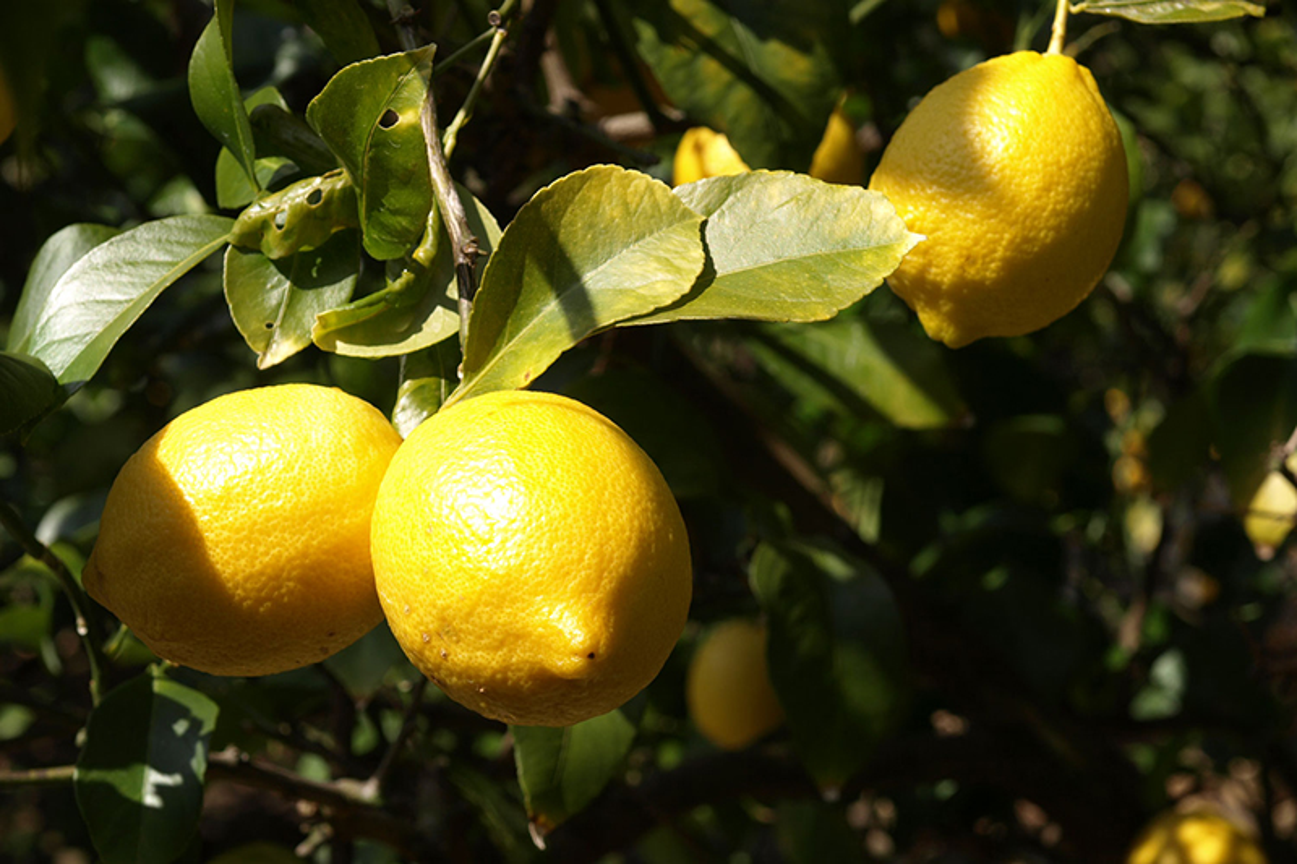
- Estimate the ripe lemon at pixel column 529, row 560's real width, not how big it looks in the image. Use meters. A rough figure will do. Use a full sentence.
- Measured across, the ripe lemon at pixel column 529, row 560 comes to 0.07 m.
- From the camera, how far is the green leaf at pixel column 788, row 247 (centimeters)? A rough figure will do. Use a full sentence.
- Relative to the camera, the green leaf at pixel column 788, row 247 sits at a depth of 36 cm.
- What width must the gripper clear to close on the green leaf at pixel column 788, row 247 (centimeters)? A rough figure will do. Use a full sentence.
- Width-wise, the green leaf at pixel column 788, row 247 comes in at 3 cm.
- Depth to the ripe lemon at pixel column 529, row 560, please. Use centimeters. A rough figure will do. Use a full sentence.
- The camera is separated from the ripe lemon at pixel column 529, row 560 by 32 cm.
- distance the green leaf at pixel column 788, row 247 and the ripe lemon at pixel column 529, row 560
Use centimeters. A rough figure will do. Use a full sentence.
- Measured in 3D, the distance from the green leaf at pixel column 788, row 247 to the ripe lemon at pixel column 529, row 560 is 10 cm.
